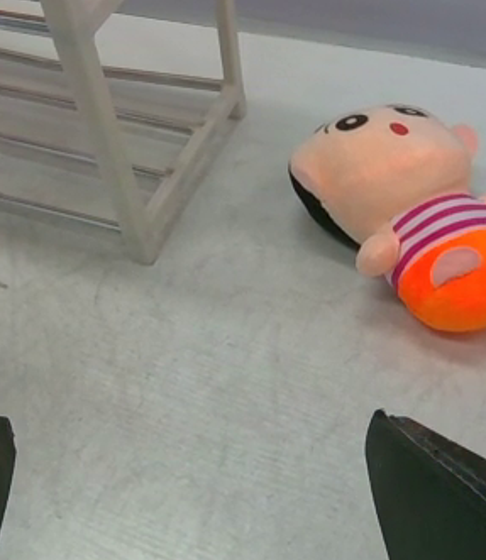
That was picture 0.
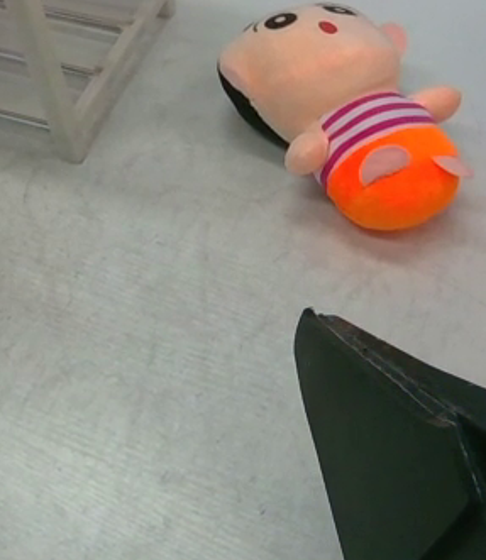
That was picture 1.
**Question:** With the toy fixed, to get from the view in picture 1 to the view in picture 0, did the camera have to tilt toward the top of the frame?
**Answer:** Yes

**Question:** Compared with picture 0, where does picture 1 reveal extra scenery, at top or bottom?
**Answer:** Bottom

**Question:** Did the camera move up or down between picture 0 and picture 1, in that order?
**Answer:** Down

